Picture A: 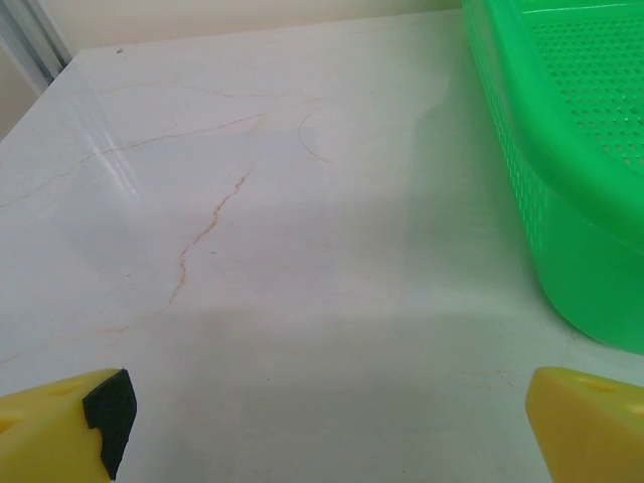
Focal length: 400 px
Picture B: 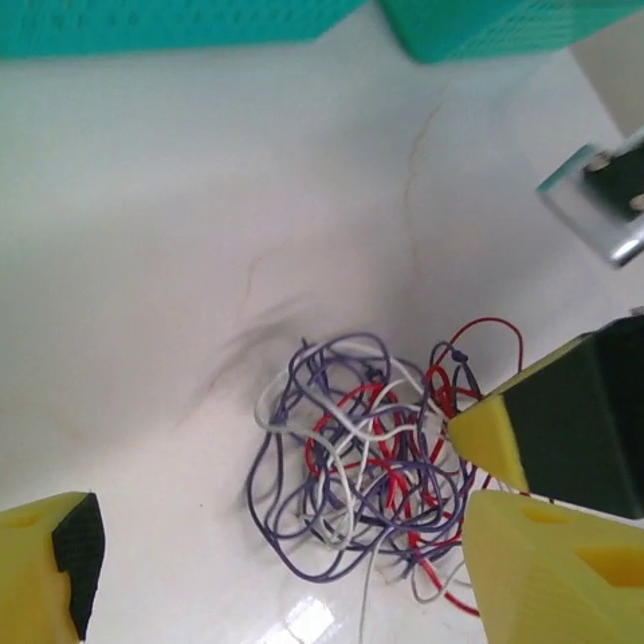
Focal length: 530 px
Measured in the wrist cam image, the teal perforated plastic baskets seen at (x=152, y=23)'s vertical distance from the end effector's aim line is 4 in up.
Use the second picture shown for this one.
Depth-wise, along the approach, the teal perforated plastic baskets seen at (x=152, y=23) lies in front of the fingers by 7 in.
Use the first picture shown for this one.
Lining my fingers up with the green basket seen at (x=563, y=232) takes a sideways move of 3 in right.
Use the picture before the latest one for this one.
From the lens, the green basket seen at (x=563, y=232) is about 5 in away.
